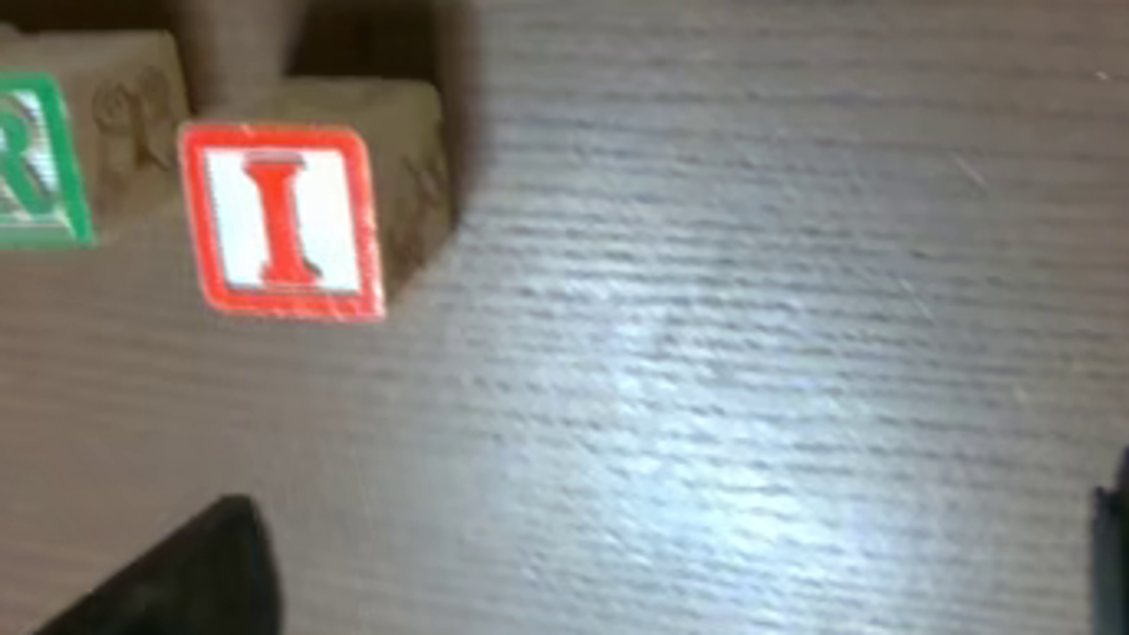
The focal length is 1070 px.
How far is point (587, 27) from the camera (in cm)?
17.1
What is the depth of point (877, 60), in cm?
16.5
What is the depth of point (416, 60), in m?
0.178
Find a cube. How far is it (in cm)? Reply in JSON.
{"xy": [317, 179], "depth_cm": 15.4}
